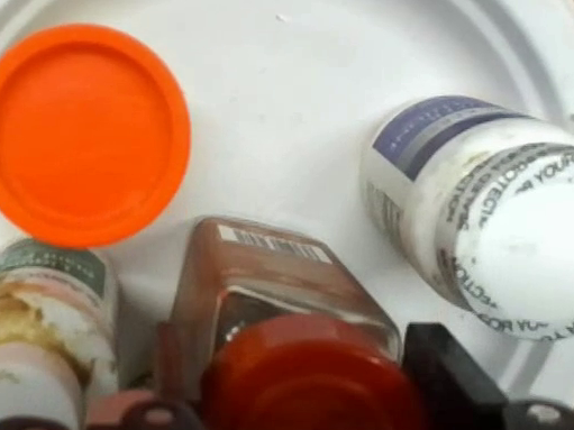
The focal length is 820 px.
depth of the red-capped bottle at 262,268
Use a full sentence.
Looking through the camera, the red-capped bottle at 262,268 is about 7.6 in away.

Does the orange lid at 82,137 lie farther from the camera than the spot at 355,115?
No.

Report the depth value at the spot at 312,423. Use a full sentence.
The camera is separated from the spot at 312,423 by 5.8 in.

How far into the scene is the spot at 93,107, counting from the camera? Tell me briefly.
The spot at 93,107 sits 7.3 in from the camera.

Which is nearest the camera out of the spot at 303,78 and the spot at 486,117? Use a full sentence.
Of the spot at 486,117 and the spot at 303,78, the one nearer the lens is the spot at 486,117.

